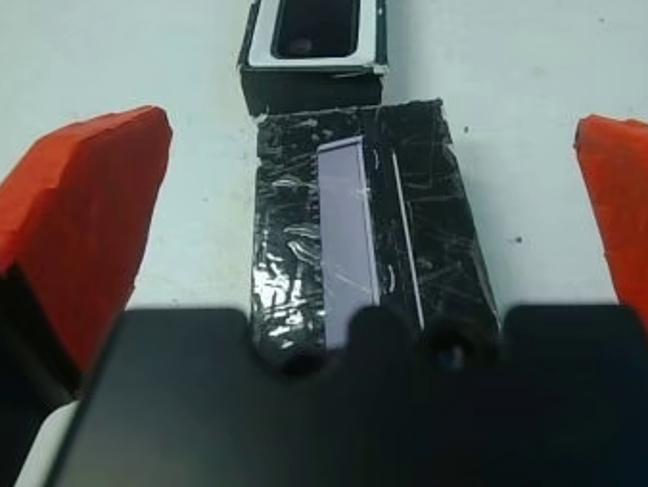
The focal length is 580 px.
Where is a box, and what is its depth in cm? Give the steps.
Pixel: (319, 14)
Edges: (249, 12), (383, 10)
Span in the image = sqrt((383 - 249)^2 + (12 - 10)^2) = 134 px
Real span: about 5.0 cm
Depth = focal length * real span / span in the image = 580 * 5.0 / 134 = 21.6 cm
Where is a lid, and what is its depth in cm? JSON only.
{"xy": [359, 236], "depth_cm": 14.6}
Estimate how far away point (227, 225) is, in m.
0.18
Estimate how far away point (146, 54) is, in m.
0.24
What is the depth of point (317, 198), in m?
0.16
